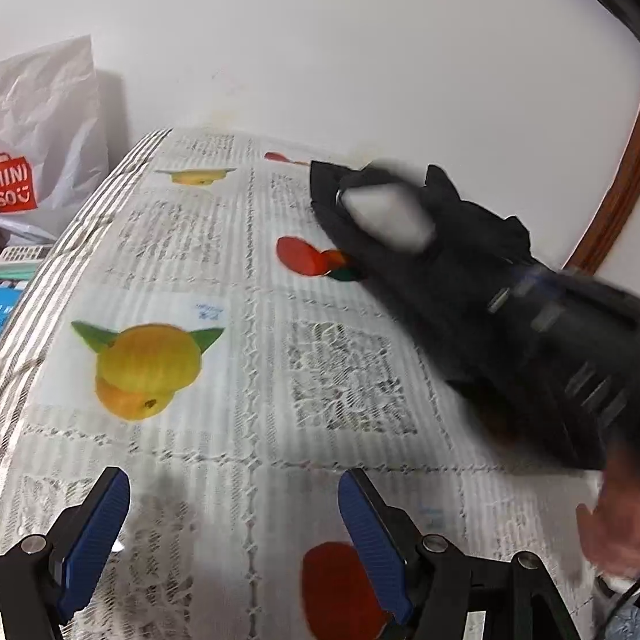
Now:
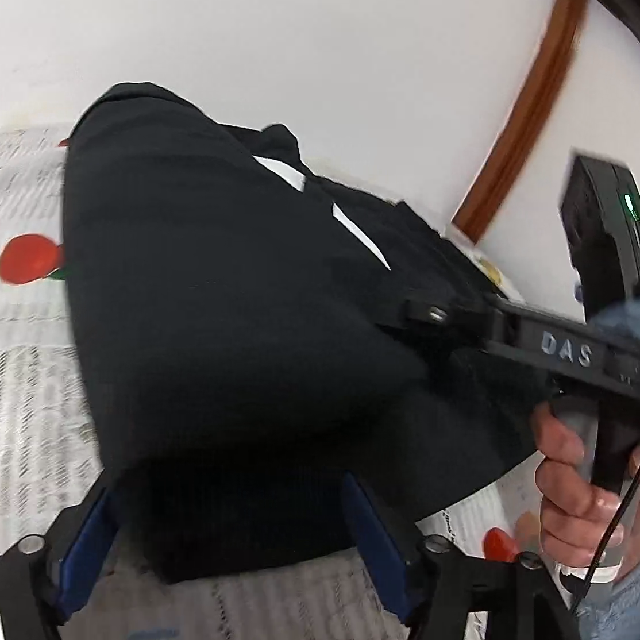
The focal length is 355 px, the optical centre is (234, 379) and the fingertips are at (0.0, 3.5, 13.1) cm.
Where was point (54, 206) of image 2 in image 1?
[301, 217]
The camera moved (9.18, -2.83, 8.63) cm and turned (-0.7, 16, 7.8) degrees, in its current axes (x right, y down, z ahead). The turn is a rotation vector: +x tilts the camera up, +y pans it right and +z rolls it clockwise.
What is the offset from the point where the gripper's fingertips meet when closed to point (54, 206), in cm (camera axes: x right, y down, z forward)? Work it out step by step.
In image 1: (301, 217)
Lens distortion: too large to triangulate
Depth by eye: about 22.2 cm
Right of the camera: about -13.8 cm
Down from the camera: about -13.2 cm
Offset = (right, down, depth) - fingertips = (-13.8, -13.2, 22.2) - (0.0, 3.5, 13.1) = (-13.8, -16.7, 9.1) cm
Would closing now pinch that exact spot? no
